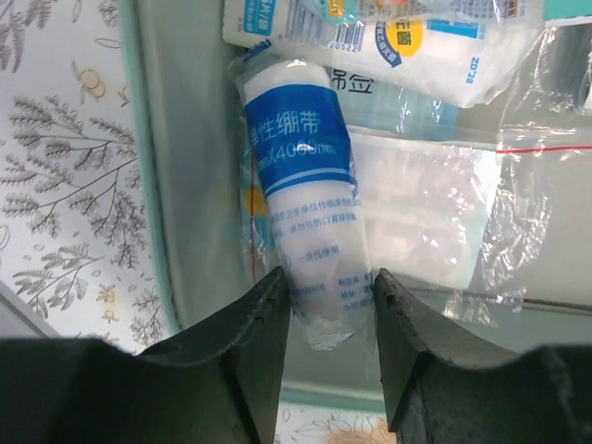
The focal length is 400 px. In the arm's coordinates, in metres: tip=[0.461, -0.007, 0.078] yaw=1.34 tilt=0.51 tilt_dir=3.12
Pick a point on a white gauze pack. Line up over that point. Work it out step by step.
White gauze pack: at (453, 60)
Where the gripper would land: (331, 276)
Error right in the image ≈ 0.040 m
Error up in the image ≈ 0.075 m
Image right, in the arm's axes = (cos(yaw), sin(yaw)) = (cos(1.34), sin(1.34)) = (0.229, 0.973)
Image up, in the arm's axes = (-sin(yaw), cos(yaw)) = (-0.973, 0.229)
Move = error right × image right + error up × image up = 0.040 × (0.229, 0.973) + 0.075 × (-0.973, 0.229) = (-0.064, 0.056) m
Target = tip + move = (0.461, -0.007) + (-0.064, 0.056) = (0.397, 0.049) m
Length of the move = √((-0.064)² + 0.056²) = 0.085 m
Already lined up (within 0.02 m)? 0.085 ≥ 0.02, so no
